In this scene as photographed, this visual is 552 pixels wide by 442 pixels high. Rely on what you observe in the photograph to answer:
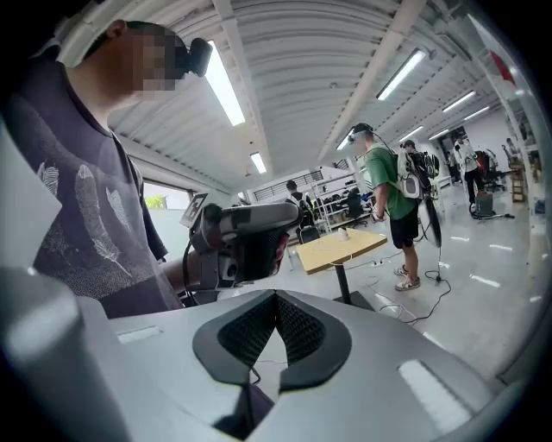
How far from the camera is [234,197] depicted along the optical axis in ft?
15.005

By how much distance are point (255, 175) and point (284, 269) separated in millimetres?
3037

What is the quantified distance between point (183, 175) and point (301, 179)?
369.1 cm

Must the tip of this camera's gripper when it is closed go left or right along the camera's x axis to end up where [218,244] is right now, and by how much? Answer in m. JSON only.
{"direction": "left", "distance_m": 0.075}

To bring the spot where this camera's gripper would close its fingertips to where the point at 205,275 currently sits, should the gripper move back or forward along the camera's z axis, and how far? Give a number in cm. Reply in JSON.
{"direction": "forward", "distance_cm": 6.4}

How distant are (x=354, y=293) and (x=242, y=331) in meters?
1.613

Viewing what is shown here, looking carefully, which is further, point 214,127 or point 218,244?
point 214,127

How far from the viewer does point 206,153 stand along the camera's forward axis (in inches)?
93.53

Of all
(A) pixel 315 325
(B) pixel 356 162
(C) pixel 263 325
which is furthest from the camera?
(B) pixel 356 162

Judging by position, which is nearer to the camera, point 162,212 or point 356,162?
point 162,212

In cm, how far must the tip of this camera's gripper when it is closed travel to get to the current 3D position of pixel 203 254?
12.5

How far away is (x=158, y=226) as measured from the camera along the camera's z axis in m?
2.185

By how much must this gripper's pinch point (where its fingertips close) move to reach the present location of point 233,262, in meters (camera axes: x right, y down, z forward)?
(-0.058, 0.009, 0.081)

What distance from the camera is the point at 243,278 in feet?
0.651

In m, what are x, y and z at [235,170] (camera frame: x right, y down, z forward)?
(-1.163, -1.493, 3.530)

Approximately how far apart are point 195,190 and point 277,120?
110.15 inches

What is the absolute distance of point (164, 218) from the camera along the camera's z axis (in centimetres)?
235.3

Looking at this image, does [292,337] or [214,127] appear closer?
[292,337]

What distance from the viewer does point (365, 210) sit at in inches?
154.14

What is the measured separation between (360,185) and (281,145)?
328.5 centimetres

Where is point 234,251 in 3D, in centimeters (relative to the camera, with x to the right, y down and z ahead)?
(-6.4, 4.5, 19.1)

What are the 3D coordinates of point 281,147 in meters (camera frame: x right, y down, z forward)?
(0.138, -1.925, 3.074)

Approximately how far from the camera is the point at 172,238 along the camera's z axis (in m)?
2.519

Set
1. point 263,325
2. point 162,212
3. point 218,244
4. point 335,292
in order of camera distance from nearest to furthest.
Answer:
point 263,325, point 218,244, point 335,292, point 162,212

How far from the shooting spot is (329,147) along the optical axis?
3355 millimetres

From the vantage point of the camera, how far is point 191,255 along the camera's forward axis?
0.198 m

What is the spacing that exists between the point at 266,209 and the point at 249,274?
0.109 meters
